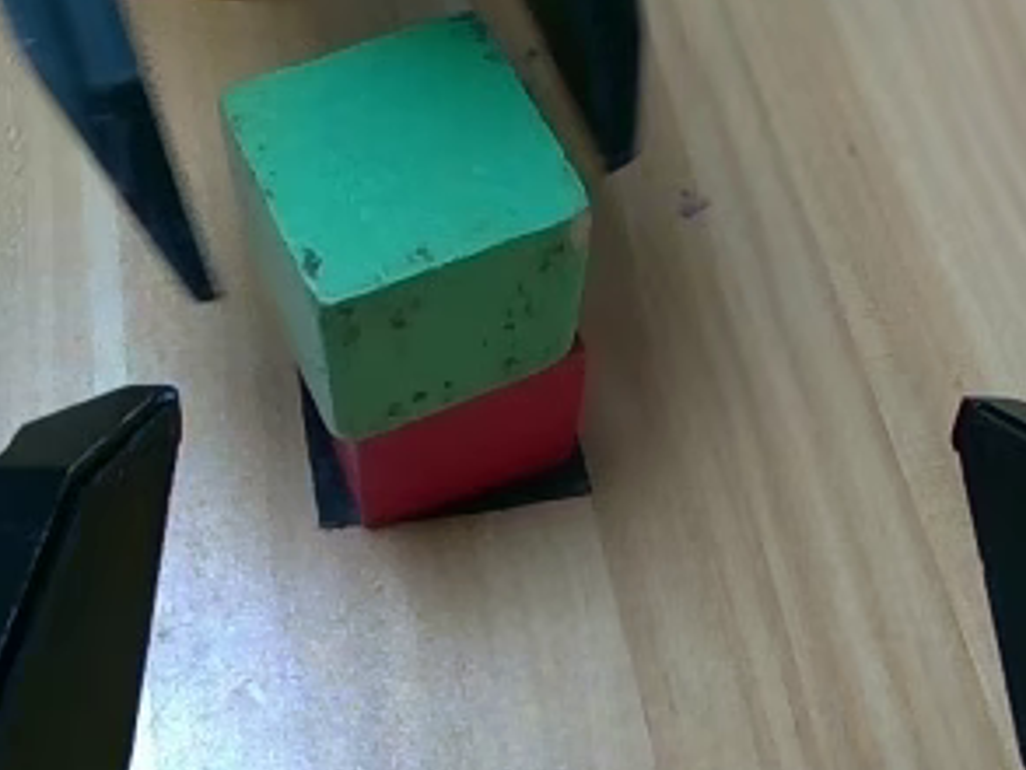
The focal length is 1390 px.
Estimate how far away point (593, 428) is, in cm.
25.9
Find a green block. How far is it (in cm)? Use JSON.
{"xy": [404, 204], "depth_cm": 19.3}
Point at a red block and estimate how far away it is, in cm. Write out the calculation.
Pixel: (453, 439)
Edge pixels: (353, 495), (581, 397)
Size in the image = sqrt((581 - 353)**2 + (495 - 397)**2) = 248 px
Actual size ~ 4.2 cm
Distance from the camera = focal length * actual size / size in the image = 1390 * 4.2 / 248 = 23.5 cm
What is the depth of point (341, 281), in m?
0.186
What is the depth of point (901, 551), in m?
0.242
